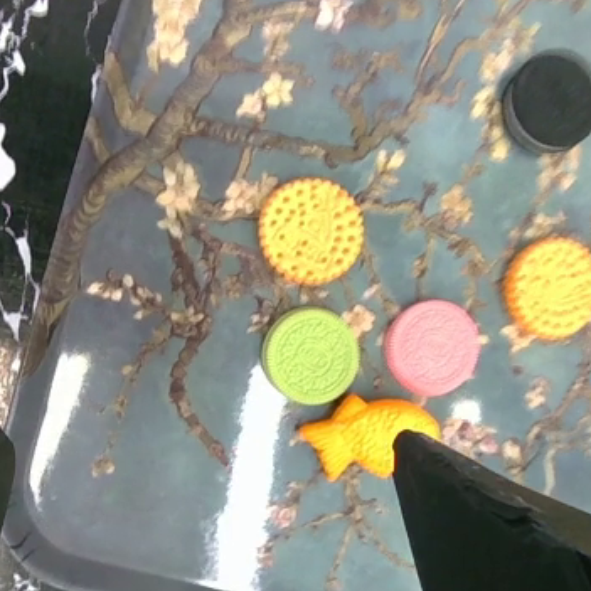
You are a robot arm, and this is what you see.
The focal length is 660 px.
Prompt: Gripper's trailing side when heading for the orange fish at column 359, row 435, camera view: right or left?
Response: Left.

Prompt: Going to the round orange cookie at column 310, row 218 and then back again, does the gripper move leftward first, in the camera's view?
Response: No.

